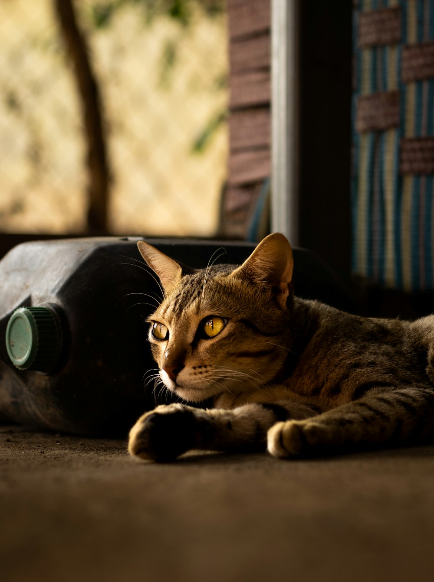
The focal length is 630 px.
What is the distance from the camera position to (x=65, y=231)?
3.45 meters

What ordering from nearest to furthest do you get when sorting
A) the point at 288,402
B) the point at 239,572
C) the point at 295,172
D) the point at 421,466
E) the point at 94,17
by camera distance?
1. the point at 239,572
2. the point at 421,466
3. the point at 288,402
4. the point at 295,172
5. the point at 94,17

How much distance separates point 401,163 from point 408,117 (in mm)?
191

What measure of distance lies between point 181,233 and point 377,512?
2.86 metres

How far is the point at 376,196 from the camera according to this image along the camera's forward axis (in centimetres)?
278

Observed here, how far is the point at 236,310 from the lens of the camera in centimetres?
168

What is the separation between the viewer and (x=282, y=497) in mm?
1008

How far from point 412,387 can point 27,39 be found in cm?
283

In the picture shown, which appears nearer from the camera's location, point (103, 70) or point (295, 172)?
point (295, 172)

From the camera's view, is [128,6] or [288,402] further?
[128,6]

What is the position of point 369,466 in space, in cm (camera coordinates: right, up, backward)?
(29, -34, -121)

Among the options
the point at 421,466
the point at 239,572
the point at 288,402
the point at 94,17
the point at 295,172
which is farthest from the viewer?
the point at 94,17

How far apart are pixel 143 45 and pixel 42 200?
1098mm

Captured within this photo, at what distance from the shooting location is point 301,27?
255 centimetres

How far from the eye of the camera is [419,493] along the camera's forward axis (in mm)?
1032

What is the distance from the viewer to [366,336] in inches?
69.4

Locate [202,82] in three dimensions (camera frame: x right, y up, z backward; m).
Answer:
(-0.09, 1.30, -3.94)

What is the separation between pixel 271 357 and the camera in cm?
168

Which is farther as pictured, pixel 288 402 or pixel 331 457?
pixel 288 402

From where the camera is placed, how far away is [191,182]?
12.6 ft

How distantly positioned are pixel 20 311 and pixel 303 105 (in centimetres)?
150

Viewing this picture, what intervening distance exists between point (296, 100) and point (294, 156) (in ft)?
0.75

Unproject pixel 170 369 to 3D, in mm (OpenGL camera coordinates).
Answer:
(-115, -197, -1577)
